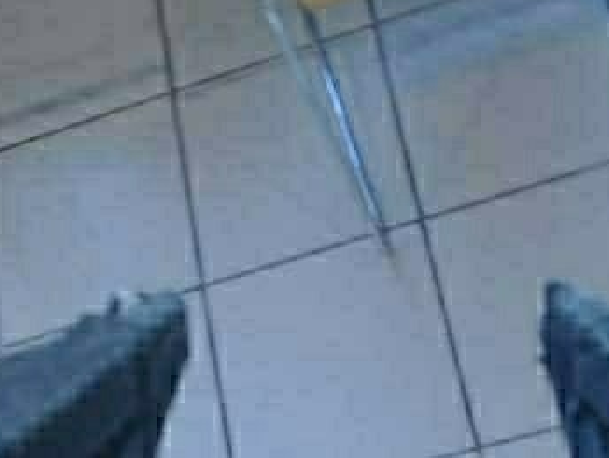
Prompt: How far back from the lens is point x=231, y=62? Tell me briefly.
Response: Measured from the camera, point x=231, y=62 is 1.49 metres away.

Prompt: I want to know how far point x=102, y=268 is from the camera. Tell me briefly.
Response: Along the camera's viewing axis, point x=102, y=268 is 1.46 metres out.

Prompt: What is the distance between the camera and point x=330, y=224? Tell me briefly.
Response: The range from the camera to point x=330, y=224 is 1.39 metres.

